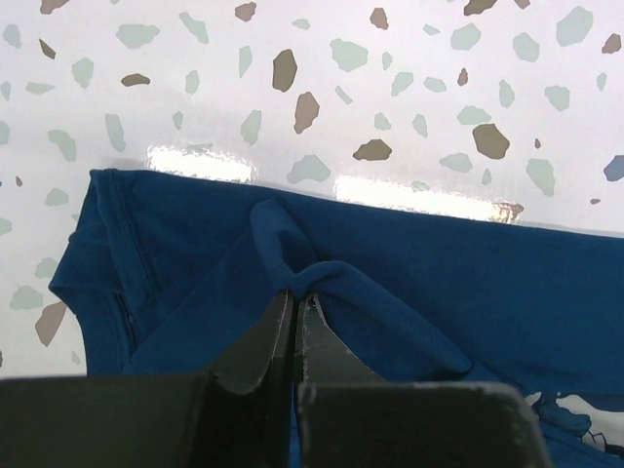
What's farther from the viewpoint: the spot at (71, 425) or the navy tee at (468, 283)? the navy tee at (468, 283)
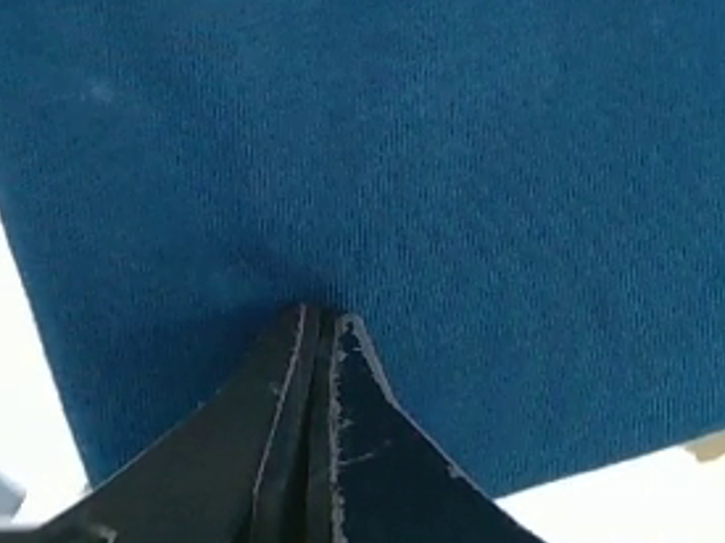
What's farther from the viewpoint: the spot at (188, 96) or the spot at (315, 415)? the spot at (188, 96)
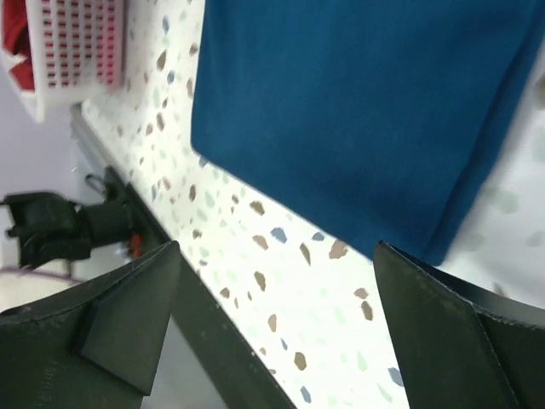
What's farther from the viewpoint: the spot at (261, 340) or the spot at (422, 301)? the spot at (261, 340)
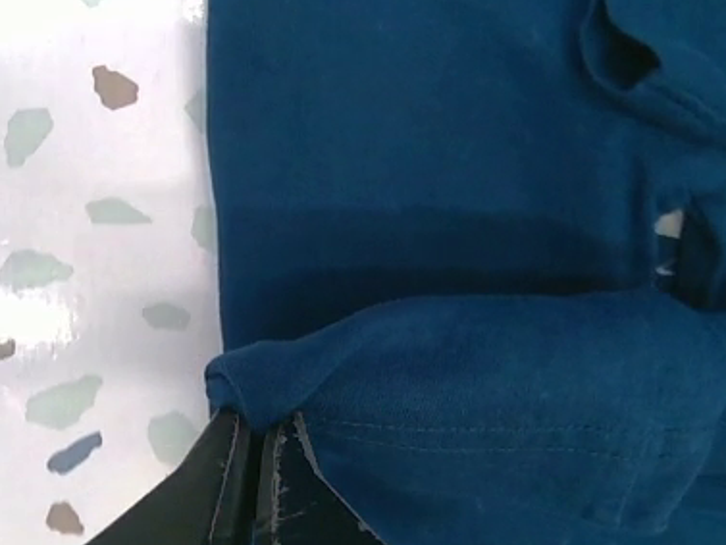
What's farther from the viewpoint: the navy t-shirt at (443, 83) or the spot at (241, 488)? the navy t-shirt at (443, 83)
